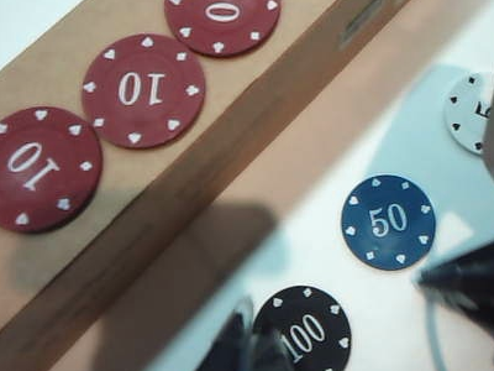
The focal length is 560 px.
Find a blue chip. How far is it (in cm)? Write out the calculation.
Pixel: (387, 210)
Endpoints: (389, 176), (389, 270)
Span in the image = 270 − 176 = 94 px
True span ≈ 3.8 cm
Depth = focal length × true span ÷ span in the image = 560 × 3.8 ÷ 94 = 22.6 cm
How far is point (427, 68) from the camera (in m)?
0.252
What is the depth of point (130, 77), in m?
0.178
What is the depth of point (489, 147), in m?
0.125
